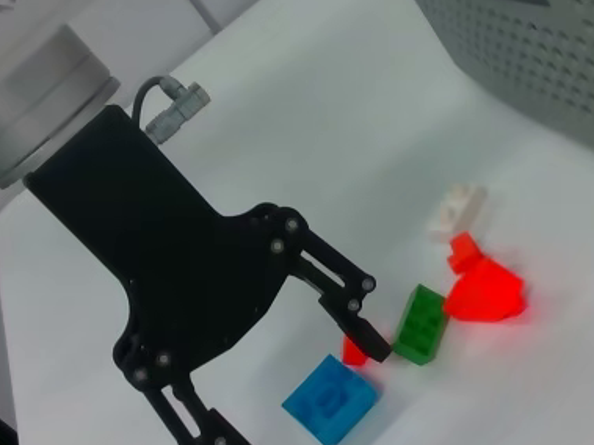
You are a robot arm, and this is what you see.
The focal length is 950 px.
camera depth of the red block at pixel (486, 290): 391 millimeters
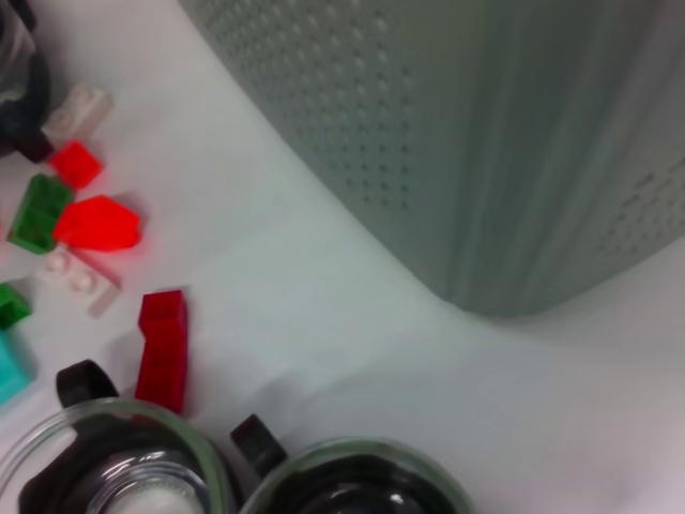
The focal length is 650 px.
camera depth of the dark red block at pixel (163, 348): 252 millimeters
